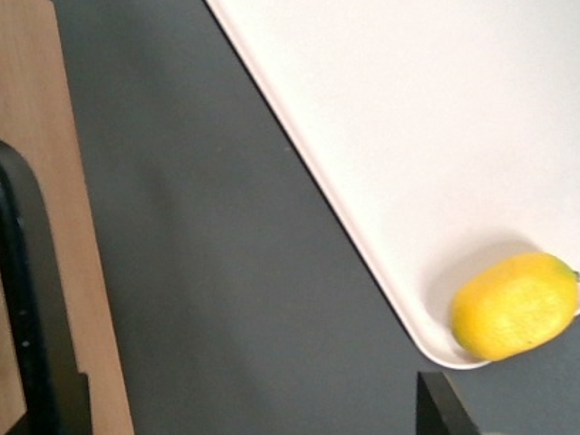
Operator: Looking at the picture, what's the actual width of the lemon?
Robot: Approximately 2.1 inches
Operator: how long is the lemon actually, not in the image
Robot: Approximately 3.3 inches
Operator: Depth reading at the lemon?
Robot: Approximately 12.8 inches
